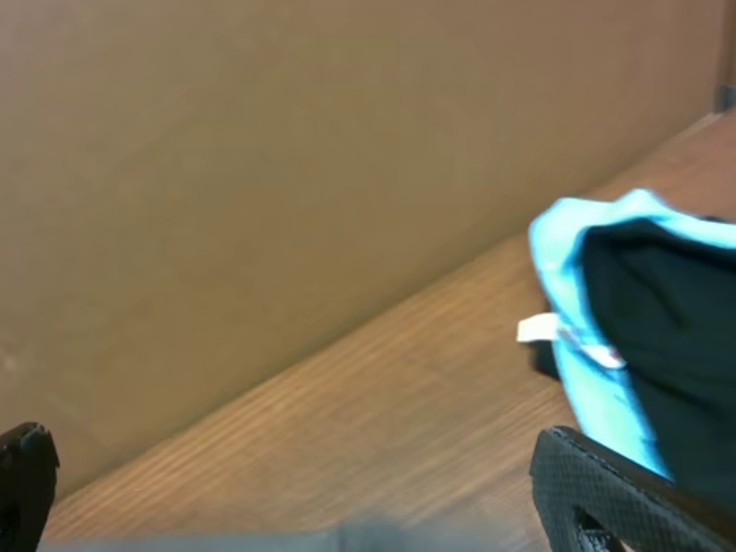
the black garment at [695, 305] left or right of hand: right
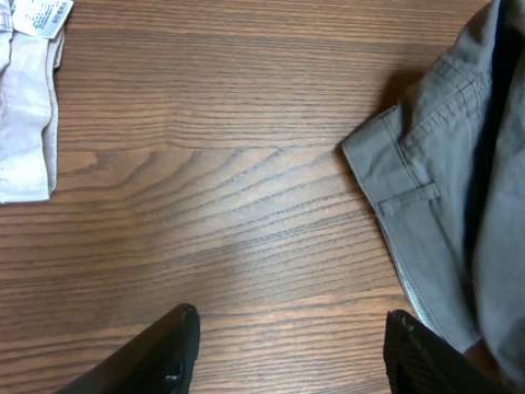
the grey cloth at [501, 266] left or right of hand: right
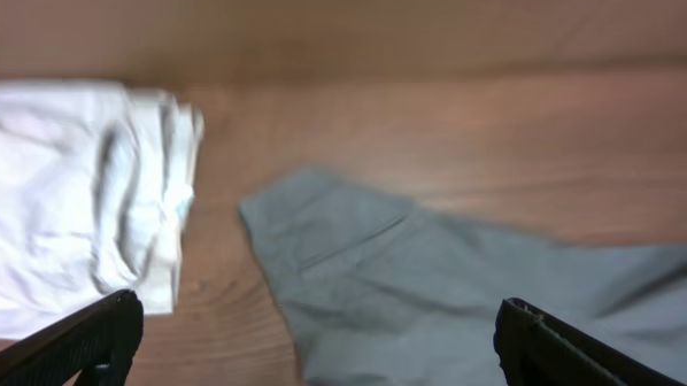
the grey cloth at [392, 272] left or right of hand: right
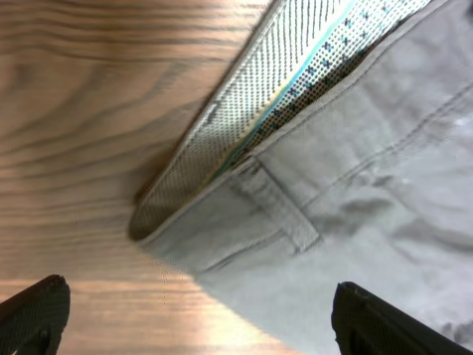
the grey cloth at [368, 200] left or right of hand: right
